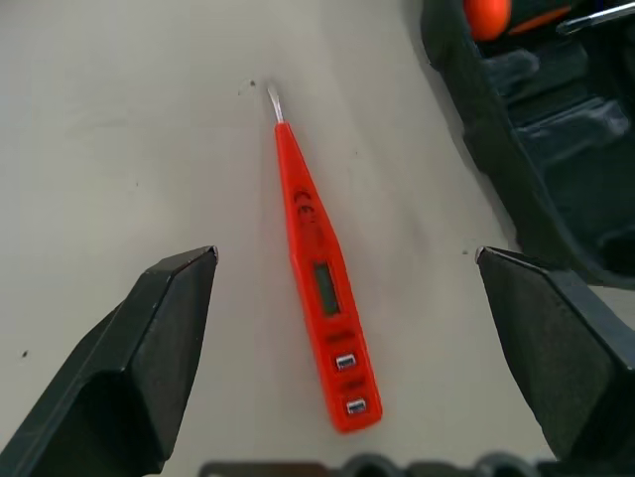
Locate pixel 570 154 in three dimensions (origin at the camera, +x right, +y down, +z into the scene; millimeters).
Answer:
(100, -34, 152)

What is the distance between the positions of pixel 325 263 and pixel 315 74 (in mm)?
76

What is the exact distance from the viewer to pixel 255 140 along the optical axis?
5.80 inches

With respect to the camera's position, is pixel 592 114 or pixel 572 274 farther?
pixel 592 114

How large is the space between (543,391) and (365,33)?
14.4 centimetres

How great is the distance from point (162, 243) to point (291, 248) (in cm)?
4.5

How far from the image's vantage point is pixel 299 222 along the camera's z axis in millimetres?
138

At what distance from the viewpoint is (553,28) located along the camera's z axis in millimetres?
156

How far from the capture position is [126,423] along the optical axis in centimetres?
6.3

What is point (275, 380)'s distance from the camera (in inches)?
5.41

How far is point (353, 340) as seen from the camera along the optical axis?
13.3 cm

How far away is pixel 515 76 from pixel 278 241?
0.352 ft

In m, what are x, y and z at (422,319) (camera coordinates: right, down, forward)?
(0.040, 0.030, 0.149)

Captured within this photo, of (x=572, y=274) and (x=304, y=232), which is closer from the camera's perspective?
(x=572, y=274)

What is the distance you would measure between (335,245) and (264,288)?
30 millimetres

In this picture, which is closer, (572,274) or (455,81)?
(572,274)

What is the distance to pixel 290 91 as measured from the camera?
0.499ft

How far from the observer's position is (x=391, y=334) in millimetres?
147

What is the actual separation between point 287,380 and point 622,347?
10.4 centimetres

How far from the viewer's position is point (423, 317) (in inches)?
5.87

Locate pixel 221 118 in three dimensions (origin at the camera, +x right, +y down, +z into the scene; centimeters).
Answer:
(-3.5, -4.6, 14.7)
